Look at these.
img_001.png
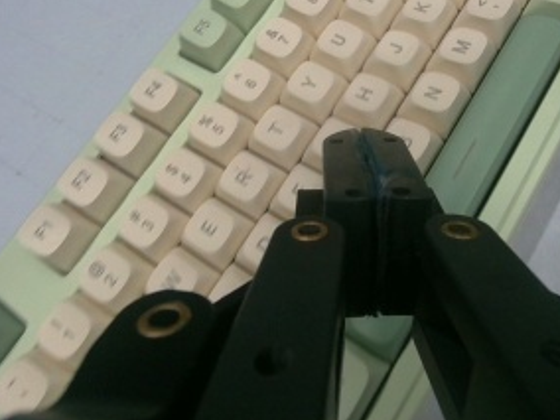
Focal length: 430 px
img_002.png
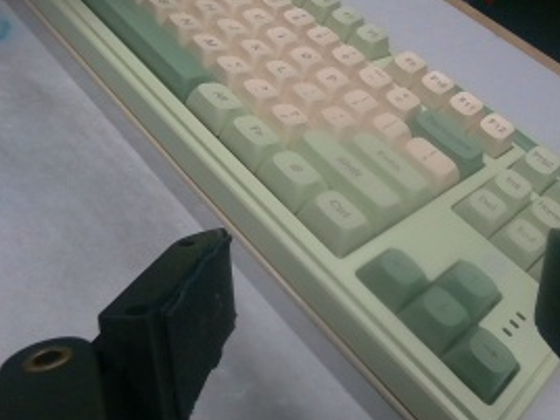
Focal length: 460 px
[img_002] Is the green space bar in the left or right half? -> left
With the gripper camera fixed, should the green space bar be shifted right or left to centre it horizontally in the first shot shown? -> left
